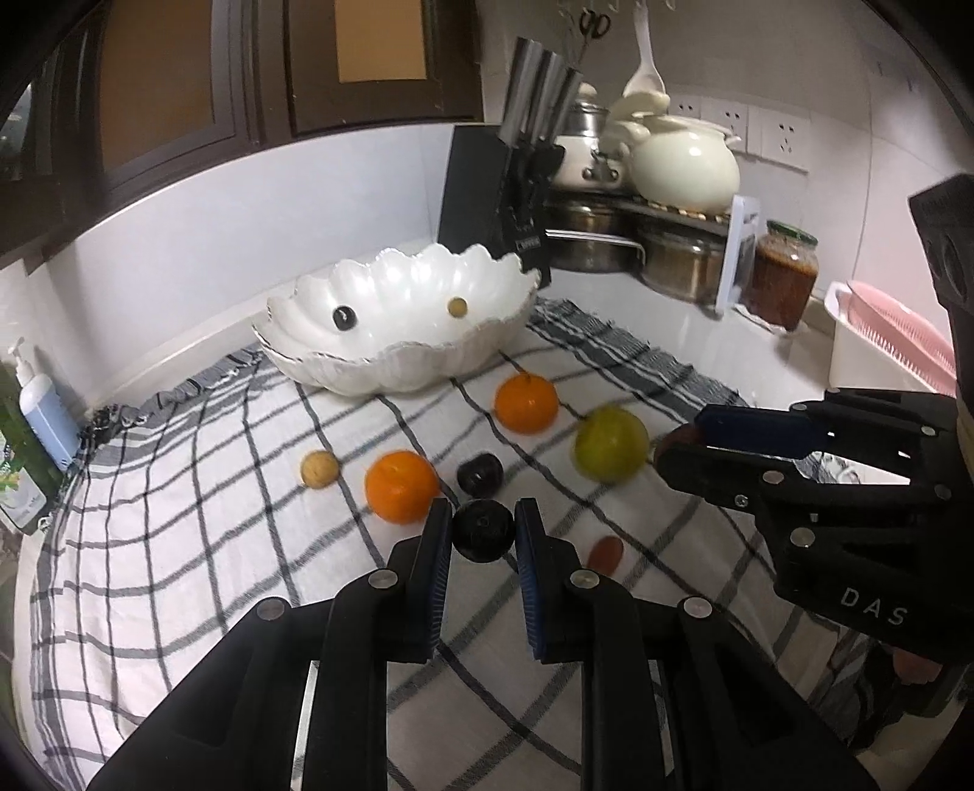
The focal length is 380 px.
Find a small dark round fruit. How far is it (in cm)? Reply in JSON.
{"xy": [481, 522], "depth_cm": 11.6}
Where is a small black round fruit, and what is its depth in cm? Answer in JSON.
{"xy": [343, 317], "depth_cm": 40.1}
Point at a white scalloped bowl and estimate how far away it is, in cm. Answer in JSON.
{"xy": [403, 344], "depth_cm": 24.0}
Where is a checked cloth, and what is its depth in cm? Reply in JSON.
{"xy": [190, 517], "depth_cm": 21.9}
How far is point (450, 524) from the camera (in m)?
0.12
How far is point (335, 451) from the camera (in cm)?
27.0
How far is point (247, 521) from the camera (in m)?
0.22
